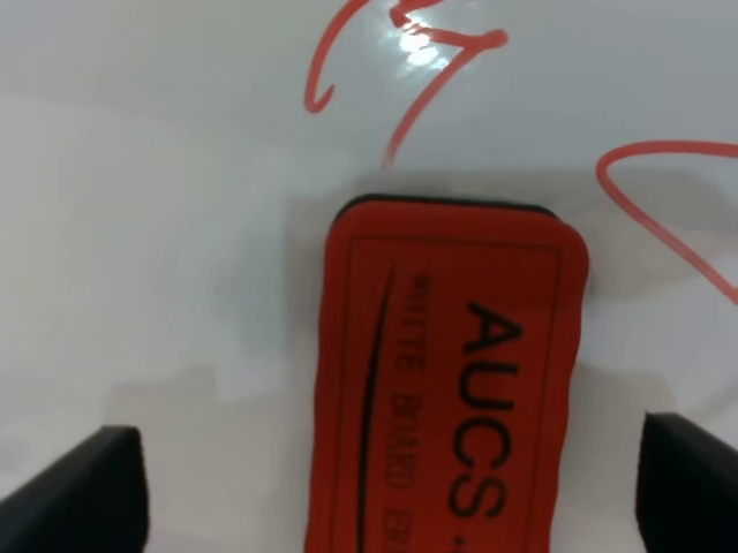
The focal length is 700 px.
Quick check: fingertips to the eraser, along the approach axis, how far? 39 millimeters
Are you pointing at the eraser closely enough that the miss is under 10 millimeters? no
